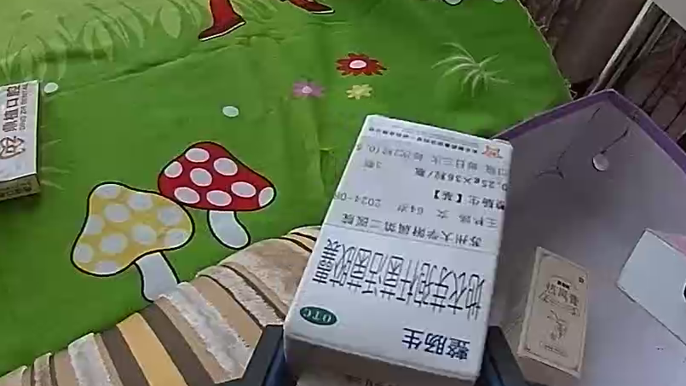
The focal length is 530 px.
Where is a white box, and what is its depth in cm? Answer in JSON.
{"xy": [386, 325], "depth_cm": 10.2}
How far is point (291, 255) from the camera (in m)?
0.215
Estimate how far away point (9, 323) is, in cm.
19.5
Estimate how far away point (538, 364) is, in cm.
32.6
